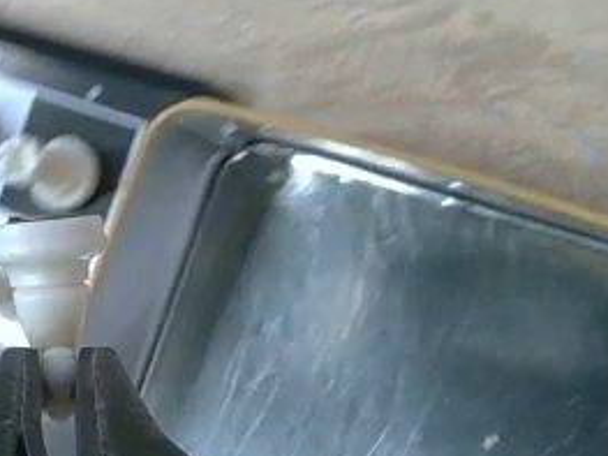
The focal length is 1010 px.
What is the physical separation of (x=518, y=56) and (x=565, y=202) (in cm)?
3.5

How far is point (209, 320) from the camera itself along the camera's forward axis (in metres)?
0.249

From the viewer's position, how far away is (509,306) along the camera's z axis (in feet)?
0.763

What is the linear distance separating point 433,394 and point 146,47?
0.113 meters

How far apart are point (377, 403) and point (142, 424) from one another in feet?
0.442

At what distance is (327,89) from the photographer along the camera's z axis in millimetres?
251

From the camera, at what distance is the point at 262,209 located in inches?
9.81

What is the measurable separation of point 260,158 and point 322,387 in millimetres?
57

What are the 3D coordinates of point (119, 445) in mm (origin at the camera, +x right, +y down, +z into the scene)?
(-19, 22, 100)

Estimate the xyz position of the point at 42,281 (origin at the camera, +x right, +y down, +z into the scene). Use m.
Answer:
(-0.037, 0.007, 0.138)

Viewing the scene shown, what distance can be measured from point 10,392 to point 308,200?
138 mm

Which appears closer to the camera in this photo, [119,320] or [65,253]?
[65,253]

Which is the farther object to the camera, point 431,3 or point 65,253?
point 431,3

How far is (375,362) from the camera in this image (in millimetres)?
238

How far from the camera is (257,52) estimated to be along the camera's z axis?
0.840 feet

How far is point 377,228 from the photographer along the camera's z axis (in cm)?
24.2

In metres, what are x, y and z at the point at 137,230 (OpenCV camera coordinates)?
(-0.039, 0.001, 0.233)

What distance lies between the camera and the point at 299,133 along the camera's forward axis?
0.248m

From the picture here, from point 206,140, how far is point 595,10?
0.291 feet

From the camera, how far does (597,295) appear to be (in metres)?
0.228
